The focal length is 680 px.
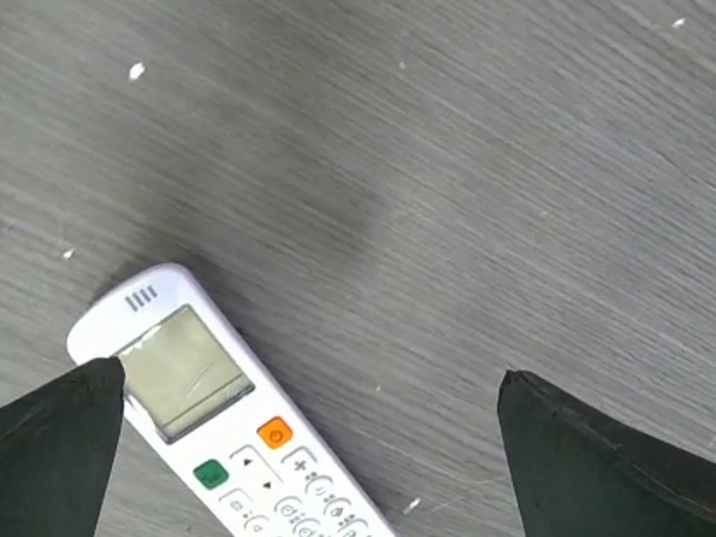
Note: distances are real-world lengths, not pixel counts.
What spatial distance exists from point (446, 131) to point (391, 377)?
8.8 cm

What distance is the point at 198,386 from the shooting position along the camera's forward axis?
0.210m

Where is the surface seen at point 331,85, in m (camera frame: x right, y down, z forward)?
(-0.009, -0.057, 0.211)

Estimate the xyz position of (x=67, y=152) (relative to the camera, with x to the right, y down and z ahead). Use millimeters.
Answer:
(-89, -36, 204)

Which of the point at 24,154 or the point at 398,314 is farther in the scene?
the point at 398,314

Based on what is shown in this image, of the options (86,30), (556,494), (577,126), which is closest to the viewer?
(556,494)

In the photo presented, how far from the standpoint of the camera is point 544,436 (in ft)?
0.390

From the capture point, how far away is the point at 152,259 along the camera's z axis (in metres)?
0.217

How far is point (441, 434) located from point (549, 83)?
0.129m

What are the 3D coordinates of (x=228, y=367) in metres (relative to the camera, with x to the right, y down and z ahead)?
(-0.041, 0.031, 0.209)

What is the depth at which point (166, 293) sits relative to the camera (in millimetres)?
200

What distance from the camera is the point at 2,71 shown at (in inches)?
7.66

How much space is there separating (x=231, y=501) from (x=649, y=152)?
0.603 feet

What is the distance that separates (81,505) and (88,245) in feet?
0.368

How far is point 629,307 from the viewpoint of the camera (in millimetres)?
250

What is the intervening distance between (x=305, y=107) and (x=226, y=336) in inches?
2.97

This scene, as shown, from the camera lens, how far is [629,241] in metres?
0.242

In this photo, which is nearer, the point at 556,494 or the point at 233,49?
the point at 556,494

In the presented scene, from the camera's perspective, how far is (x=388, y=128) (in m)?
0.218

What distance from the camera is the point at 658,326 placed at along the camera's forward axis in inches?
10.02

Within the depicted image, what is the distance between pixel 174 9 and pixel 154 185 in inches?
2.07

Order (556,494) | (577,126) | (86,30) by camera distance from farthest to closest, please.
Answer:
(577,126) > (86,30) > (556,494)

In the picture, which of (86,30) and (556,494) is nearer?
(556,494)
